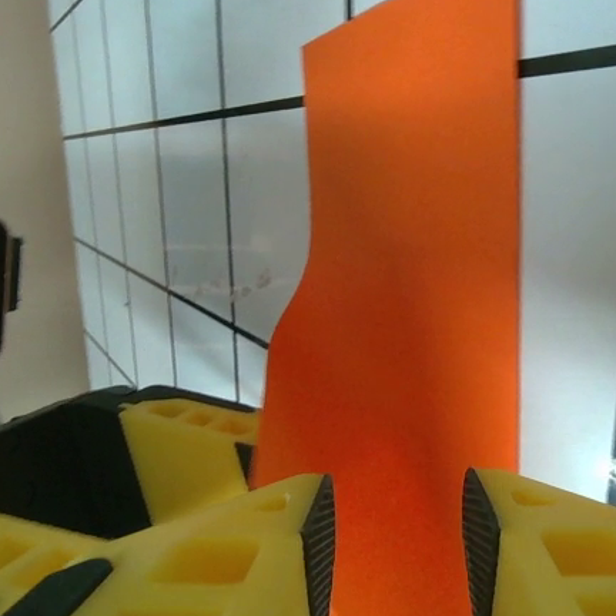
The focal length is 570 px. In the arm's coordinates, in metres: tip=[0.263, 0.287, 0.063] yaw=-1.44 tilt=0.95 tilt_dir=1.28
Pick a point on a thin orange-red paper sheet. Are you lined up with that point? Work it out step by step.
Thin orange-red paper sheet: pixel (392, 364)
Where the gripper would land, going straight down: (585, 426)
Gap right in the image ≈ -0.068 m
Gap up in the image ≈ 0.002 m
Image right, in the arm's axes = (cos(yaw), sin(yaw)) = (cos(-1.44), sin(-1.44)) = (0.130, -0.991)
Image up, in the arm's axes = (-sin(yaw), cos(yaw)) = (0.991, 0.130)
Move = gap right · image right + gap up · image up = -0.068 · (0.130, -0.991) + 0.002 · (0.991, 0.130) = (-0.007, 0.068) m
Target = tip + move = (0.263, 0.287) + (-0.007, 0.068) = (0.256, 0.355) m
Length of the move = √((-0.007)² + 0.068²) = 0.068 m
Lined up (within 0.02 m)? 0.068 ≥ 0.02, so no
